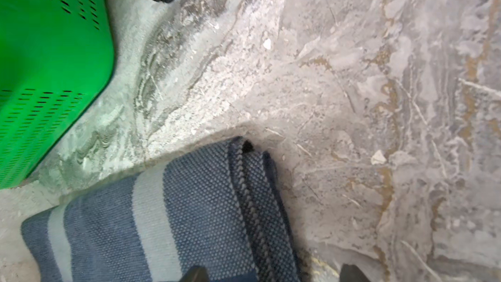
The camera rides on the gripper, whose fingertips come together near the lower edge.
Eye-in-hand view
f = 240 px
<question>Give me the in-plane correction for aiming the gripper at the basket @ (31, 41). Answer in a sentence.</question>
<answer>To point right at the basket @ (31, 41), I need to shift 0.177 m left and 0.073 m up.</answer>
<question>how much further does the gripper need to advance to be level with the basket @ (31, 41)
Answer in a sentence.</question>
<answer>The gripper's remaining advance to be level with the basket @ (31, 41) is 0.116 m.</answer>
